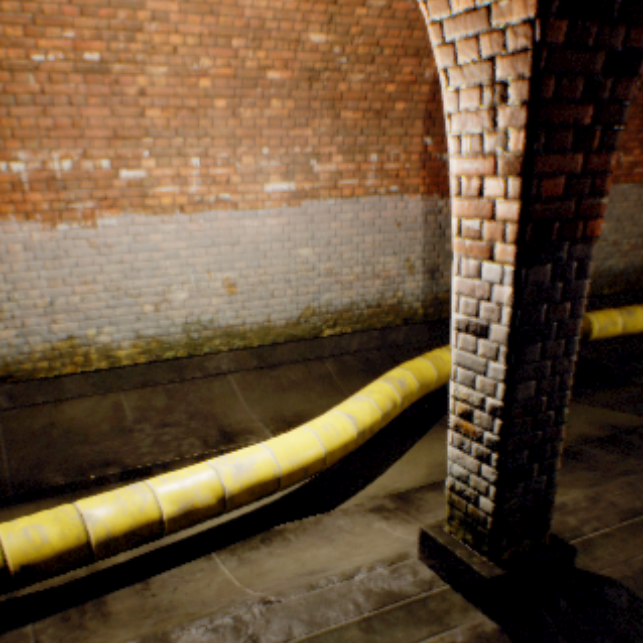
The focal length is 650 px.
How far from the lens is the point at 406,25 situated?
7.52m

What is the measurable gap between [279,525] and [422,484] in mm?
1442

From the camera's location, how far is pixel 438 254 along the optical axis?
8941 mm

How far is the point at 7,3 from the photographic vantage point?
5.84 m

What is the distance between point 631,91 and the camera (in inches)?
117

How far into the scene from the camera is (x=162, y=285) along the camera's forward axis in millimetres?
7294

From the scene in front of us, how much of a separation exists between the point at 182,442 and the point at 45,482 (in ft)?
4.50

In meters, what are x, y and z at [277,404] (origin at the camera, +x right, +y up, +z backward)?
(-0.52, -1.00, -7.37)

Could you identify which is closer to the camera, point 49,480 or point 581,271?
point 581,271

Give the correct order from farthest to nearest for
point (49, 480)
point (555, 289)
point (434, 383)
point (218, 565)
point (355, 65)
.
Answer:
point (355, 65), point (434, 383), point (49, 480), point (218, 565), point (555, 289)

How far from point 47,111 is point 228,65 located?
1812 mm

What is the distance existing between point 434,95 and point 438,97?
0.22 feet

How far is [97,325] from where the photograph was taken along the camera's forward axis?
7.04 metres

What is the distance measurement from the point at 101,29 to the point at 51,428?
373 cm

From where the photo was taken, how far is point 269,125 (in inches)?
294

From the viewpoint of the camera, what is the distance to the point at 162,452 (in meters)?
6.26

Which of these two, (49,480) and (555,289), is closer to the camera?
(555,289)

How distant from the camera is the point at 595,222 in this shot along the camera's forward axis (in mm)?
3095

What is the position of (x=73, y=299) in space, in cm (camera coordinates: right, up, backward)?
(-260, 17, -689)

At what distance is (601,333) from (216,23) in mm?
6210

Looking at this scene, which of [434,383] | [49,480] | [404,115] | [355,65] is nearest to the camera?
[49,480]

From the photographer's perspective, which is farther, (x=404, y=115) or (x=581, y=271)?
(x=404, y=115)

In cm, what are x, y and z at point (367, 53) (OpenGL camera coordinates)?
(49, 276, -756)
